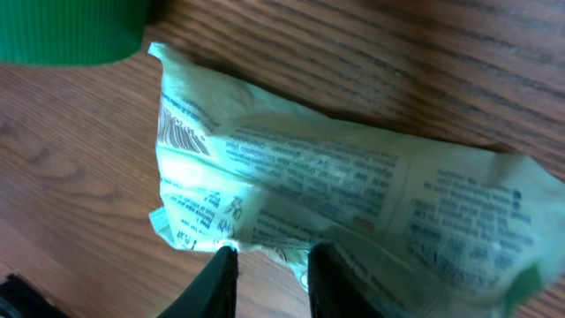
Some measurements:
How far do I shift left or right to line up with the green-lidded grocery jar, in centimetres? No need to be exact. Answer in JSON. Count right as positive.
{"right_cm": -5}
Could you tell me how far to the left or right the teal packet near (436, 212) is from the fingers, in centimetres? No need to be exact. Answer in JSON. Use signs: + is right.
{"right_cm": 4}
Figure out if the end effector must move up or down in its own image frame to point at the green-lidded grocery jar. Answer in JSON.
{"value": "up"}
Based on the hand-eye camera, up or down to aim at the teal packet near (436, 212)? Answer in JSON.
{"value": "up"}
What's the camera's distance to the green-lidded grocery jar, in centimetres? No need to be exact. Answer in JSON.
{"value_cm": 7}
